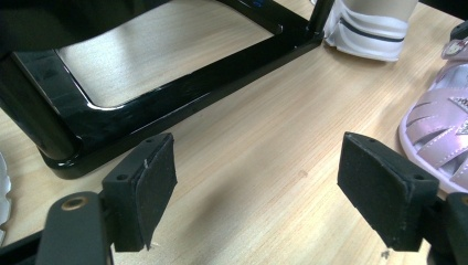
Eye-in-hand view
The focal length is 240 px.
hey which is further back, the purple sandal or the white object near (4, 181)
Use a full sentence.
Of the pair the purple sandal and the white object near (4, 181), the one farther out is the purple sandal.
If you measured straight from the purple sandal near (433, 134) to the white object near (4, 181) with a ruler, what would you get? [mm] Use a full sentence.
Measured in 3D, the distance from the purple sandal near (433, 134) to the white object near (4, 181) is 254 mm.
